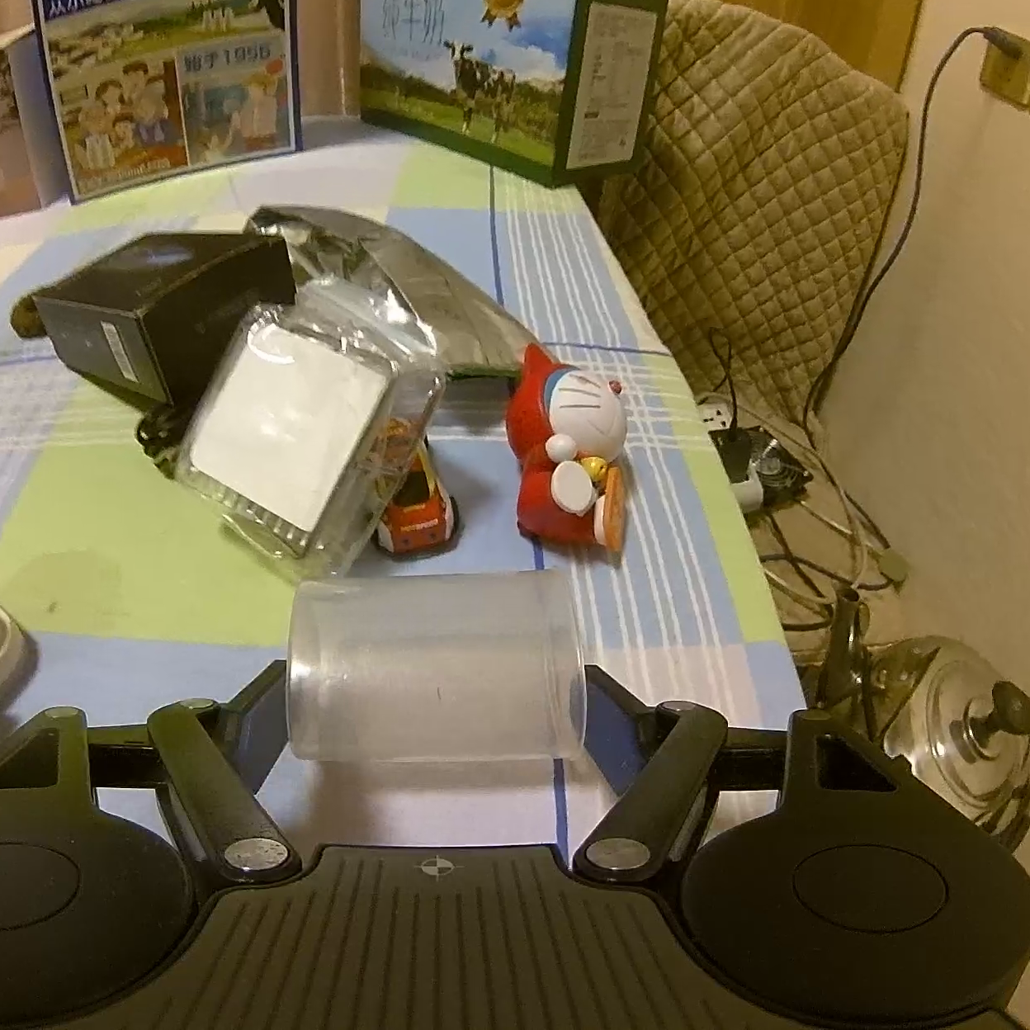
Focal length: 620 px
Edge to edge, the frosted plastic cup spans 42 mm.
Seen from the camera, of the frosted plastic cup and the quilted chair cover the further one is the quilted chair cover.
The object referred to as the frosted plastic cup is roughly 63 mm long.
